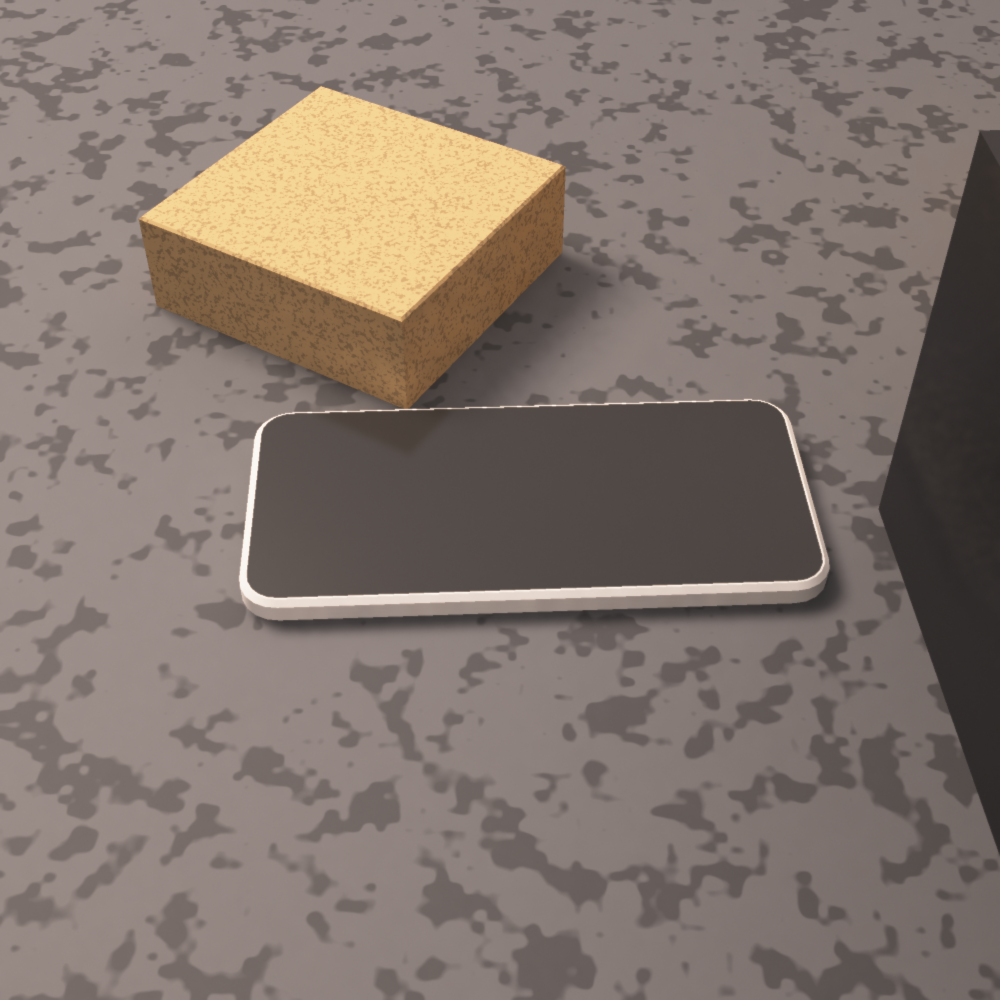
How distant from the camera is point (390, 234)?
439 millimetres

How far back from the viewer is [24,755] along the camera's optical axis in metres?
0.346

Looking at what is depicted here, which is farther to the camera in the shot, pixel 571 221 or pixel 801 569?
pixel 571 221

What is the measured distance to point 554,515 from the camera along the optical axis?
39.2 centimetres

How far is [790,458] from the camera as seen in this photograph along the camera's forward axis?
0.408 meters

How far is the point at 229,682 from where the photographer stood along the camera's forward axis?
0.362 metres

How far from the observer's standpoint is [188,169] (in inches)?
20.79

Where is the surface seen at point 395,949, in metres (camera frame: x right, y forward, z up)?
(-0.023, 0.311, -0.097)

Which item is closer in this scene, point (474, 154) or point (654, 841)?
point (654, 841)

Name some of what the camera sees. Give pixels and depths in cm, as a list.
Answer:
- phone [528, 511]: 39.3 cm

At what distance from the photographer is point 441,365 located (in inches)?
17.42

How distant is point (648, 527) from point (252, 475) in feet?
0.366

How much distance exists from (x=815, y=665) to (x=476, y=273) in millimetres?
159

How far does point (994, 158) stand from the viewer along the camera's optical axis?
0.313 metres

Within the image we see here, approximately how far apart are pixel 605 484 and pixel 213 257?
5.52 inches

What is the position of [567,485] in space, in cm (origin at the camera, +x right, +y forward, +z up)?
(1.9, 40.0, 0.4)

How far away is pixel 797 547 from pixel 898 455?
3.7cm
